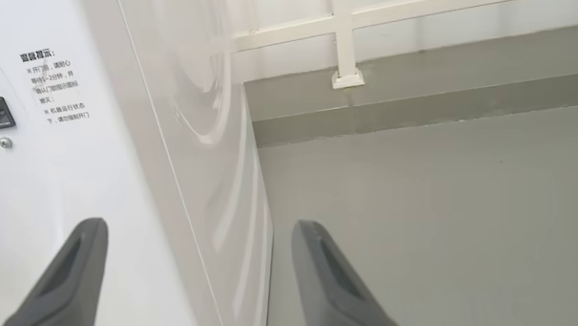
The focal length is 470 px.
Estimate the camera's range to point (258,28). (Unit: m) Number only.
1.228
Verify: point (439,97) has smaller depth from the camera than point (487,217). Write 1 for yes and 0 for no.
0
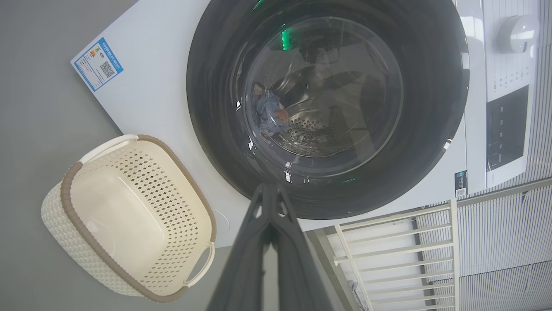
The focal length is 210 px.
Estimate the camera's range to point (208,144). (Unit: m) Number only.
0.430
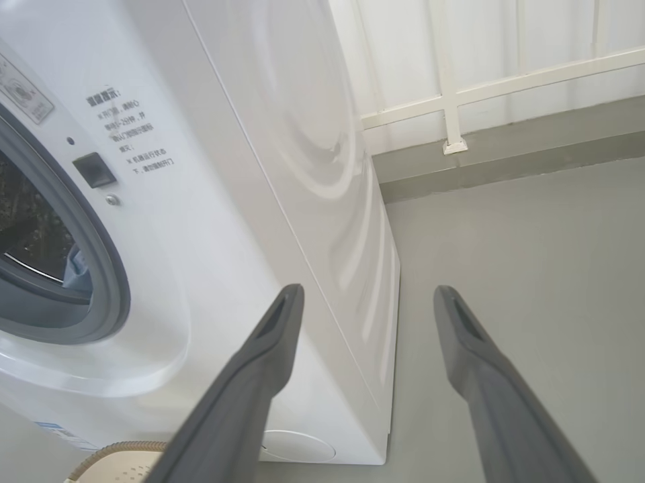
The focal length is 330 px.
Estimate the camera's range to point (299,61). (Unit: m) Number only.
0.364
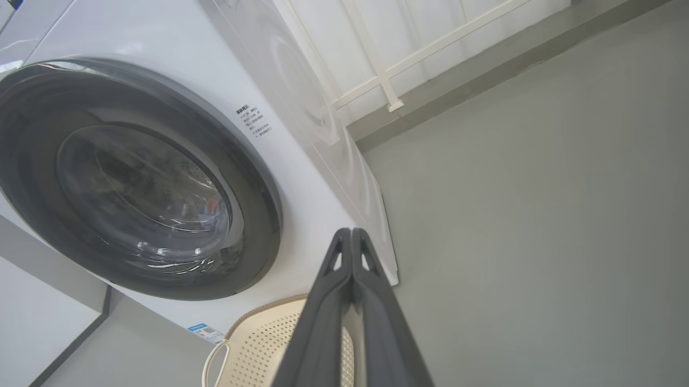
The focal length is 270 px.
Estimate the camera's range to point (115,65). (Unit: m) Number only.
0.313
